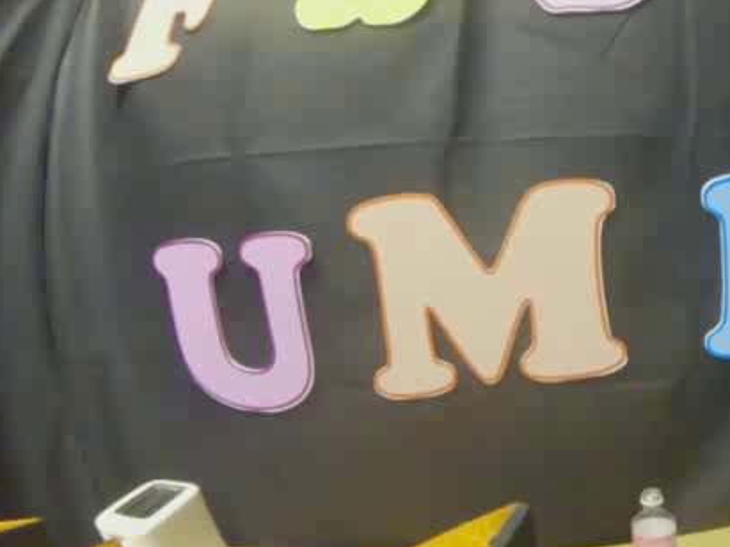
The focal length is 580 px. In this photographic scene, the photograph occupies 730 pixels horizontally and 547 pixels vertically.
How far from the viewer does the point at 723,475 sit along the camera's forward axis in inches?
28.79

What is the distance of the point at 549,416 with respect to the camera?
2.573ft

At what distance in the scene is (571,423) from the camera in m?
0.778

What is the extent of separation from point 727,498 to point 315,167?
2.890 ft

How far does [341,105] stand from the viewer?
81.6cm

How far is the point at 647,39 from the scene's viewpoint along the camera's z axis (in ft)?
2.265

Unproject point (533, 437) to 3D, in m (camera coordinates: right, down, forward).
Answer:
(0.235, 0.278, 0.792)

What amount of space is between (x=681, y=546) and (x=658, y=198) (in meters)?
0.639

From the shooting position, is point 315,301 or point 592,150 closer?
point 592,150

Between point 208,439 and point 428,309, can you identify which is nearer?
point 428,309

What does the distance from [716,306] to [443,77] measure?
556mm

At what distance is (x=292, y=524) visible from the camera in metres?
0.912

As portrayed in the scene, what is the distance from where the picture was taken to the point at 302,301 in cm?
84.9

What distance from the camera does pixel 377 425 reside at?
84.7cm

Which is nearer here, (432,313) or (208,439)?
(432,313)

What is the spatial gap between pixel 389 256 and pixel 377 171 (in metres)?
0.135

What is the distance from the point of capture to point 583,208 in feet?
2.418

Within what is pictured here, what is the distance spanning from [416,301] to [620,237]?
1.006 feet

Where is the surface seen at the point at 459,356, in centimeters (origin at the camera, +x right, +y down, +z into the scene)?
(13.2, 13.2, 80.3)

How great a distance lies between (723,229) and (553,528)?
600mm

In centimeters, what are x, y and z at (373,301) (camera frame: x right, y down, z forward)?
(1.3, 4.3, 82.5)
